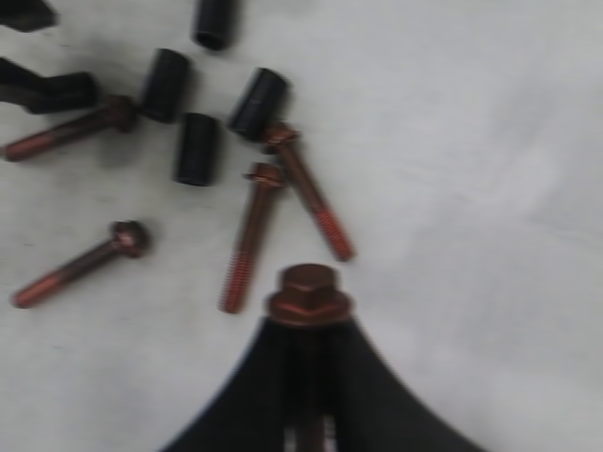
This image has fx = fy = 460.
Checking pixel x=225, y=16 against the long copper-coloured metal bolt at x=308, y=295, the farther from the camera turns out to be pixel x=225, y=16.
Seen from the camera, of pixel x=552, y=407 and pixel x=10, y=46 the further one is pixel x=10, y=46.
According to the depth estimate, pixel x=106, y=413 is 225 mm from the camera.
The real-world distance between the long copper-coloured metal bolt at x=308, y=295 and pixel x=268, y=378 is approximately 18 mm.
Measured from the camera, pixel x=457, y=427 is 211 mm away.
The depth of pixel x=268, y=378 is 85 mm.
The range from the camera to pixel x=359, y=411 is 74 mm.
